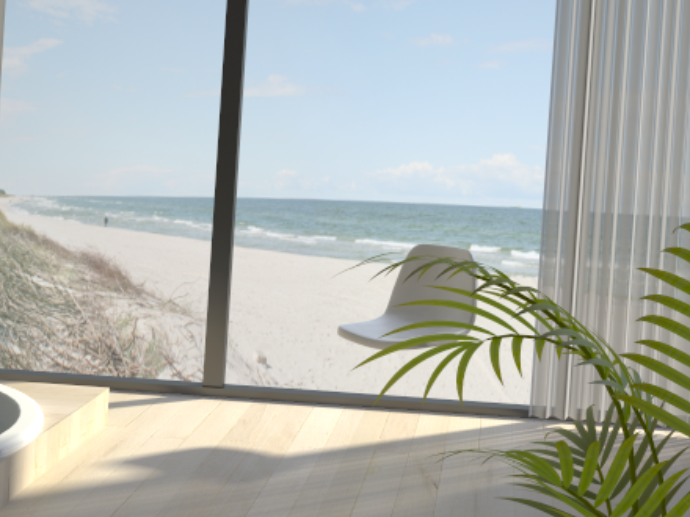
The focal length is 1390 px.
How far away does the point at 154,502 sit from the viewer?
4.11 metres

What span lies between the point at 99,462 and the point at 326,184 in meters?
11.3

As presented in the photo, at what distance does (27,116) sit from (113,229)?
60.0 inches

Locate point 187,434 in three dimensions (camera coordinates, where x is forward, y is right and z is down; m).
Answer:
(4.91, -0.53, 0.60)

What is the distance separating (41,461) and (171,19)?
37.7 feet

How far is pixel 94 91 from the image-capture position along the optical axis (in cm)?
1520

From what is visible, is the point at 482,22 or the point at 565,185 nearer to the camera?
the point at 565,185

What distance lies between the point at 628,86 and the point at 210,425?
1.97 metres

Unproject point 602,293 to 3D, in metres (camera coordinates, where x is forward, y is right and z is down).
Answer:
(5.22, 0.97, 0.13)

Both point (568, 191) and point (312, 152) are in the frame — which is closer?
point (568, 191)

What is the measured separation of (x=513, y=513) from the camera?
4142 mm

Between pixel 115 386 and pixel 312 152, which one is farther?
pixel 312 152

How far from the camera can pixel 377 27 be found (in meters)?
15.5

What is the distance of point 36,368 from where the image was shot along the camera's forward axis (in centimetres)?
1540

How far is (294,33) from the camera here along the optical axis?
1548 centimetres

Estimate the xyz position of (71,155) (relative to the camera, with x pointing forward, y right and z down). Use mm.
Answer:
(15227, -2930, -1119)

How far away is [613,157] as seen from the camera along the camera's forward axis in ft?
16.8

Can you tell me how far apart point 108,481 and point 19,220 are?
36.8 ft

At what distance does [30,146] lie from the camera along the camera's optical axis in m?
15.1

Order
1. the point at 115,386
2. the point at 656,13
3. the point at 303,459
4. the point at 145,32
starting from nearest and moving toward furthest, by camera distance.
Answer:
the point at 303,459, the point at 656,13, the point at 115,386, the point at 145,32

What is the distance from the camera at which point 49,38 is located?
1498 centimetres

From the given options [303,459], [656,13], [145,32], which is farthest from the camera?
[145,32]

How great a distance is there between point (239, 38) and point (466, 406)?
5.48 feet
